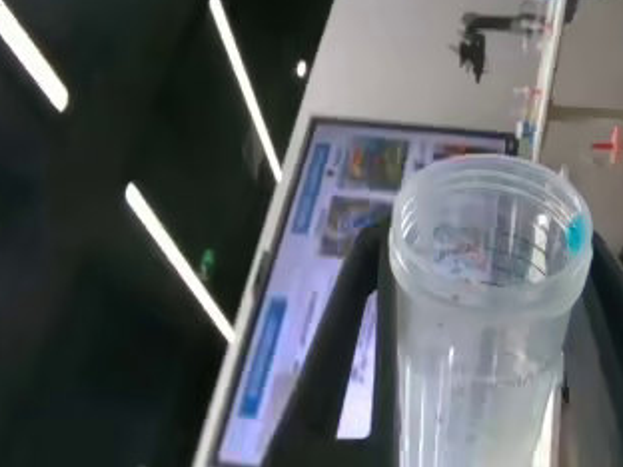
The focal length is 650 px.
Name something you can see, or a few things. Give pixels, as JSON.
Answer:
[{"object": "tube", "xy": [474, 388]}]

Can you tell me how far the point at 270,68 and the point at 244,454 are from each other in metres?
3.184

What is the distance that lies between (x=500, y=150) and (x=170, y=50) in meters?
2.339

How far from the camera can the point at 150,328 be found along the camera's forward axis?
4325mm

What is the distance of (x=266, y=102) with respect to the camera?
5109 mm

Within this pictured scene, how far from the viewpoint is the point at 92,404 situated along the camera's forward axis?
13.102ft

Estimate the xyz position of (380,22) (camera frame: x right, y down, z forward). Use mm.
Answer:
(463, -1368, 4238)

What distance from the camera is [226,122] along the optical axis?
483.2cm

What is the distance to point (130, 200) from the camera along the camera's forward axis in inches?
165.88

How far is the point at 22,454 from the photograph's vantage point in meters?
3.672

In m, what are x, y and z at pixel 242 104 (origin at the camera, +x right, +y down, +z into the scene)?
(-0.475, -0.940, 4.934)

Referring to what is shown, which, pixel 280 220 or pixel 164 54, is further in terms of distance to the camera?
pixel 164 54

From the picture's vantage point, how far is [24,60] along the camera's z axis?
3.616 m

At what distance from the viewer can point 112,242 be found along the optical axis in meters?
4.114

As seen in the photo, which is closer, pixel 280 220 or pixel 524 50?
pixel 280 220

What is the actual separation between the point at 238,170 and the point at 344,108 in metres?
1.212

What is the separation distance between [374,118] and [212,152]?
1355 millimetres

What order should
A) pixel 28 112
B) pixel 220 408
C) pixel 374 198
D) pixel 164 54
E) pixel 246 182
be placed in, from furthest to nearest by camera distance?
pixel 246 182
pixel 164 54
pixel 28 112
pixel 374 198
pixel 220 408
